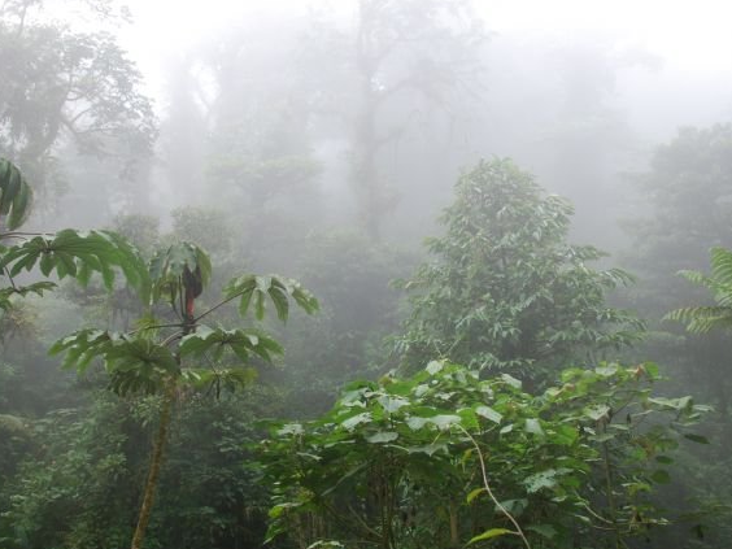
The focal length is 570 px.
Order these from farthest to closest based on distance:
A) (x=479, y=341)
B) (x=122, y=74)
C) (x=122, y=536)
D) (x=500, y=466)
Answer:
(x=122, y=74) > (x=479, y=341) > (x=122, y=536) > (x=500, y=466)

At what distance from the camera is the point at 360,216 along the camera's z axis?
19539 millimetres

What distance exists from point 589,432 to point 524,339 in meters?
4.21

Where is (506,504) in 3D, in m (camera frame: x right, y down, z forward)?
(0.49, 0.79, 2.01)

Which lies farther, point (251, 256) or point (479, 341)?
point (251, 256)

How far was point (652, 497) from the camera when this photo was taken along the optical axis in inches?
311

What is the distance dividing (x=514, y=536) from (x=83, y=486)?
5.58 m

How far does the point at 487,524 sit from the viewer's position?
8.31 feet

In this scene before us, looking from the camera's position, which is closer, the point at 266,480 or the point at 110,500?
the point at 266,480

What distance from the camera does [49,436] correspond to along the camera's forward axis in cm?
811

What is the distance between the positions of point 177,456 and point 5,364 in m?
5.57

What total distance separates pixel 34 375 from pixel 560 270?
1040cm

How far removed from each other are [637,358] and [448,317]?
5558 mm

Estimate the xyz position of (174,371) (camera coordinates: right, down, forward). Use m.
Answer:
(-0.80, 0.41, 2.39)

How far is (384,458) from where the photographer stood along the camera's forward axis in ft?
6.35

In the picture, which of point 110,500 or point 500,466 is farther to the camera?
point 110,500

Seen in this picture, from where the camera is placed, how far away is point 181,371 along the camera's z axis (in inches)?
96.4

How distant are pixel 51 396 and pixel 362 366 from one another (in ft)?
20.1

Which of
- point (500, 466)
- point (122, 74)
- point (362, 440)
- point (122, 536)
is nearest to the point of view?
point (362, 440)

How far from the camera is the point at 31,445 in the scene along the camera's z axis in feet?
28.4

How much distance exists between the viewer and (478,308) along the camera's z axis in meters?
6.88

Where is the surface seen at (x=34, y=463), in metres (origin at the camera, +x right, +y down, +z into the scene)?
(-4.17, 2.38, 7.12)

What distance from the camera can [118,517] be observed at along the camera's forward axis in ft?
20.4
